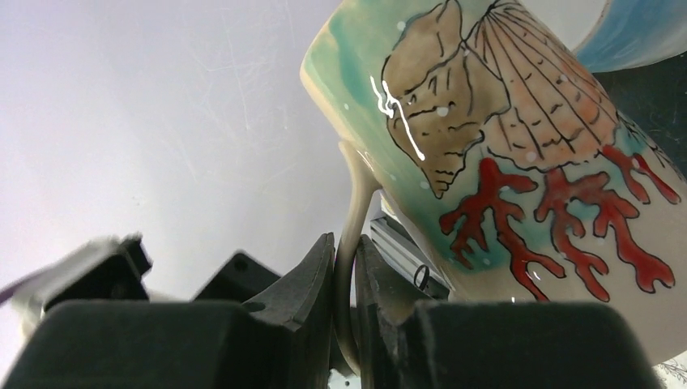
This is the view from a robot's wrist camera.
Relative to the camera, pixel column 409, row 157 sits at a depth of one hundred ten millimetres.
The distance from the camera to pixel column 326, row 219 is six hundred ninety-six millimetres.
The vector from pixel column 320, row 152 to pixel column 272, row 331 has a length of six hundred sixteen millimetres.
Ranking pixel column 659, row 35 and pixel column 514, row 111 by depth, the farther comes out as pixel column 659, row 35.
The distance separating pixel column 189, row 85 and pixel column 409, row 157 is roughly five hundred twenty-four millimetres.
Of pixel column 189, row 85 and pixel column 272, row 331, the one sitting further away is pixel column 189, row 85.
